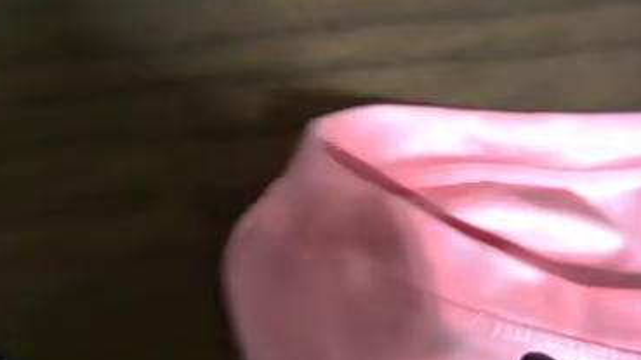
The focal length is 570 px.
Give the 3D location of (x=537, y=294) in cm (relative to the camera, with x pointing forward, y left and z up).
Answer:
(15.8, -5.8, -3.1)

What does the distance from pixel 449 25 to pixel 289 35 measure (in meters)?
0.049

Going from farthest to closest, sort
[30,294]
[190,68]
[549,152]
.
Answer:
[549,152] → [190,68] → [30,294]

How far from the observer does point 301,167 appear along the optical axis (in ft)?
0.470

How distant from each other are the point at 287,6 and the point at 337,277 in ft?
0.237

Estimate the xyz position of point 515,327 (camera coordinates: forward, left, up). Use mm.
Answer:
(153, -50, -39)

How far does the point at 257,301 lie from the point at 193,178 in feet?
0.110

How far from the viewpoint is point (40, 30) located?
0.128 metres

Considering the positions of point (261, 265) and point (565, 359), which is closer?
point (261, 265)

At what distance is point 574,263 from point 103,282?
0.413ft

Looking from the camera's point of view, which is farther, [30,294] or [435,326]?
[435,326]

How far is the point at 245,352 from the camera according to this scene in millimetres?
131

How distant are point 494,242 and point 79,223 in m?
0.108

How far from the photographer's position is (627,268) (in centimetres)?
16.9

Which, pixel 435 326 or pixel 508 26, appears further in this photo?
pixel 508 26

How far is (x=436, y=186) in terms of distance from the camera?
0.507ft

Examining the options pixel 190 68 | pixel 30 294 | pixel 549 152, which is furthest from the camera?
pixel 549 152

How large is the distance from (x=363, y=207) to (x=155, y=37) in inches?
2.66

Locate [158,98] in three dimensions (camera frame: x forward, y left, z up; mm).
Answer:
(135, 40, 20)

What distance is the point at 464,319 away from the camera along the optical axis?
5.83 inches

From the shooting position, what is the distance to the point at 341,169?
146 millimetres

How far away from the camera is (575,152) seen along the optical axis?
0.172 metres

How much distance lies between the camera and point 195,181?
13.4 cm
